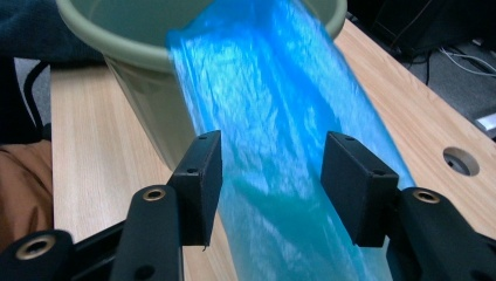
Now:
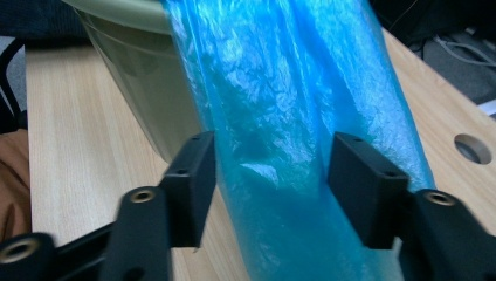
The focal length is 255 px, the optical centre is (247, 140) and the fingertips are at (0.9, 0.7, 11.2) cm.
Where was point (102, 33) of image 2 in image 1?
[120, 67]
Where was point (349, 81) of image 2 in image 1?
[329, 100]
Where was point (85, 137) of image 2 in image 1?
[101, 148]
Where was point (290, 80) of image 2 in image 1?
[272, 102]
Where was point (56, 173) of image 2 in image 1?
[75, 180]
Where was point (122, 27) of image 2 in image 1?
[136, 64]
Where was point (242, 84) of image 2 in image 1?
[230, 106]
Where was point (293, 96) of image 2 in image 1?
[275, 114]
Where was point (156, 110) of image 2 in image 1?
[162, 126]
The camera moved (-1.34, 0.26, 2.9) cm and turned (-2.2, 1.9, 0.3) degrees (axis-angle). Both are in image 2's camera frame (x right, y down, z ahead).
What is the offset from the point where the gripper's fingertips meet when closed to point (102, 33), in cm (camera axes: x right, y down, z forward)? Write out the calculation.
Same point in image 1: (120, 67)
Lens distortion: small
Without the rotation = (120, 67) rotated by (2.2, -1.9, -0.3) degrees = (107, 56)
Shift in y = 56 − 33 = 23 px
Pixels from centre = 56 − 140 = -84 px
Depth = (focal length × move down − pixels from centre × move ahead) / shift = (255 × 0.26 − (-84) × 2.9) / 23 = (66.3 − (-243.6)) / 23 = 309.9 / 23 = 13.5 cm
Right of the camera = (x − centre x) × depth / focal length = (102 − 247) × 13.5 / 255 = -7.7 cm
Down from the camera = (y − centre y) × depth / focal length = (33 − 140) × 13.5 / 255 = -5.7 cm
From the fingertips = (right, down, depth) − fingertips = (-7.7, -5.7, 13.5) − (0.9, 0.7, 11.2) = (-8.6, -6.4, 2.3) cm
Between the fingers? no
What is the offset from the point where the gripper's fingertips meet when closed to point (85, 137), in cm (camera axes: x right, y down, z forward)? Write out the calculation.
Same point in image 1: (101, 148)
Lens distortion: small
Without the rotation = (101, 148) rotated by (2.2, -1.9, -0.3) degrees = (90, 139)
Shift in x = 90 − 85 = 5 px, too small to triangulate
Estimated depth ≈ 28.9 cm
Right of the camera = (x − centre x) × depth / focal length = (85 − 247) × 28.9 / 255 = -18.4 cm
Down from the camera = (y − centre y) × depth / focal length = (137 − 140) × 28.9 / 255 = -0.3 cm
From the fingertips = (right, down, depth) − fingertips = (-18.4, -0.3, 28.9) − (0.9, 0.7, 11.2) = (-19.3, -1.0, 17.7) cm
Between the fingers? no
